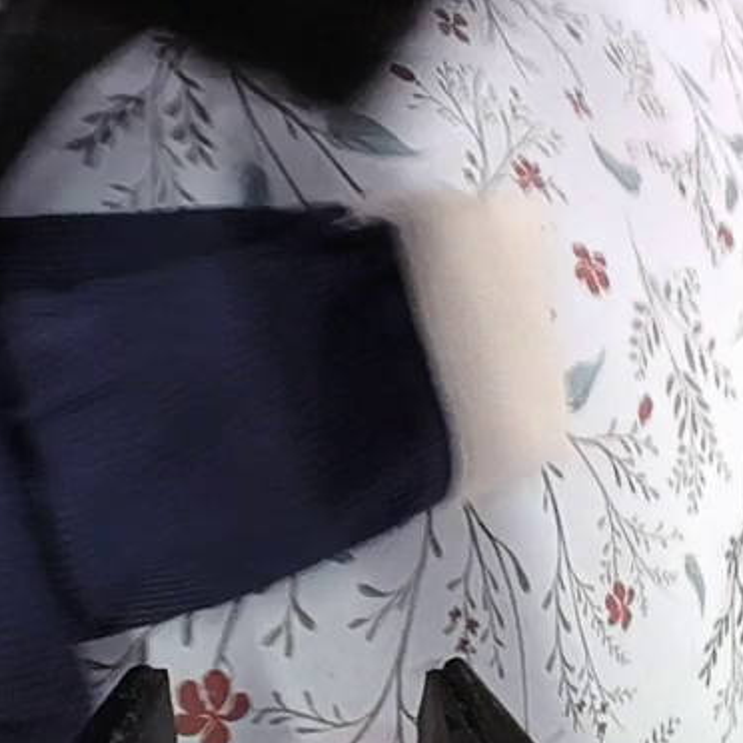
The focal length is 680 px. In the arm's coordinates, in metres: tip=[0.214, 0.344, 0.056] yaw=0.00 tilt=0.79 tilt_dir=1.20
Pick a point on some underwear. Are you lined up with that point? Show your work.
Underwear: pixel (166, 420)
Where the gripper would land if it went straight down: (221, 647)
Error right in the image ≈ -0.015 m
Error up in the image ≈ 0.046 m
Image right, in the arm's axes = (cos(yaw), sin(yaw)) = (cos(0.00), sin(0.00)) = (1.000, 0.000)
Image up, in the arm's axes = (-sin(yaw), cos(yaw)) = (0.000, 1.000)
Move = error right × image right + error up × image up = -0.015 × (1.000, 0.000) + 0.046 × (0.000, 1.000) = (-0.015, 0.046) m
New position = tip + move = (0.214, 0.344) + (-0.015, 0.046) = (0.199, 0.390) m
Distance to move = √((-0.015)² + 0.046²) = 0.048 m
Lined up (within 0.02 m)? 0.048 ≥ 0.02, so no
